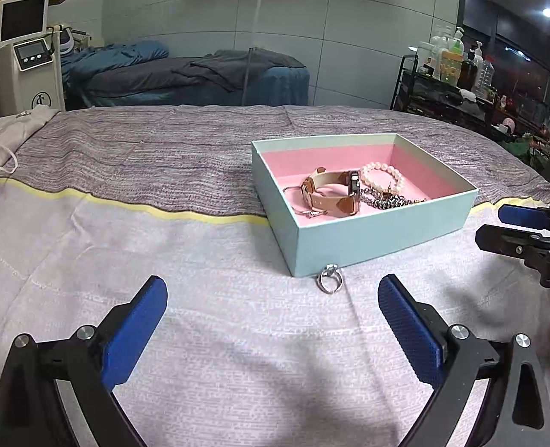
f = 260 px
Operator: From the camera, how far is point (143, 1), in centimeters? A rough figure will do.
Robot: Approximately 141 cm.
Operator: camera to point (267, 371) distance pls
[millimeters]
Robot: Approximately 123 mm.
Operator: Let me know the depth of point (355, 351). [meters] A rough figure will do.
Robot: Approximately 0.14 m.
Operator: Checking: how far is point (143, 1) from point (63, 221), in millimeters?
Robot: Approximately 2393 mm.
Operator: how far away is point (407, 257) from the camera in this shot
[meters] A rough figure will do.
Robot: Approximately 0.20 m.
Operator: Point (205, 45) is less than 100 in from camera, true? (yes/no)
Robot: Yes.
